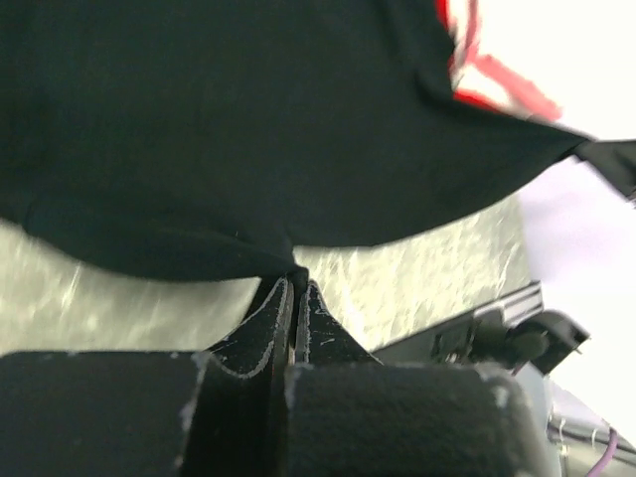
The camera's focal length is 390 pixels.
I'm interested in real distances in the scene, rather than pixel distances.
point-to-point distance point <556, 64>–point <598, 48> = 11.0 cm
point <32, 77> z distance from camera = 27.8 cm
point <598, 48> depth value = 69.0 cm
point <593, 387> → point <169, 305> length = 50.7 cm
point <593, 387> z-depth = 47.7 cm
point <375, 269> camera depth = 49.6 cm
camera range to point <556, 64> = 65.6 cm
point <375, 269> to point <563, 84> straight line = 51.2 cm
